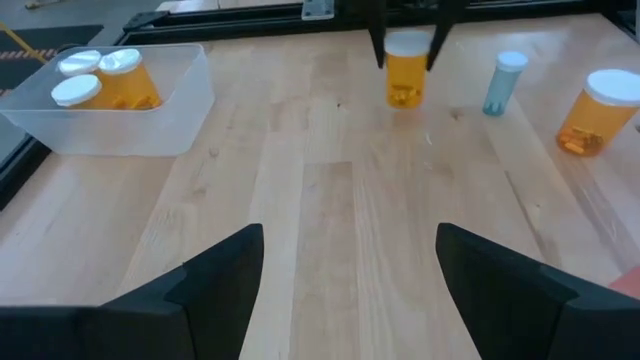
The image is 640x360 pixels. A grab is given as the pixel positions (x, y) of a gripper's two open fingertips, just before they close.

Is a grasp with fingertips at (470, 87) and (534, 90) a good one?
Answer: Yes

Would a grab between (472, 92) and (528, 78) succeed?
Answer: Yes

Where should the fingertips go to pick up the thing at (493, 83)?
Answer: [[477, 81], [527, 91]]

